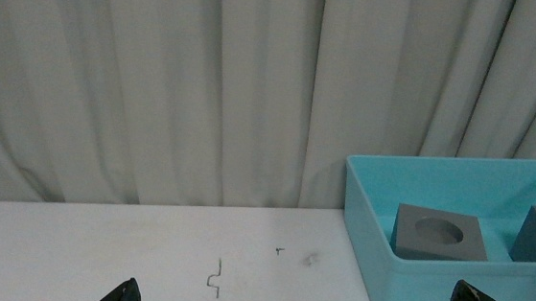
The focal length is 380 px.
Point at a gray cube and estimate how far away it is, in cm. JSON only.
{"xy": [427, 232], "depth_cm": 43.4}
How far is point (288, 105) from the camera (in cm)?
50.7
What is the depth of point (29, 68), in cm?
47.9
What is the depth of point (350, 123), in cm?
51.5
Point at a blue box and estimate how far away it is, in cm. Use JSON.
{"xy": [409, 291], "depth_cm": 37.4}
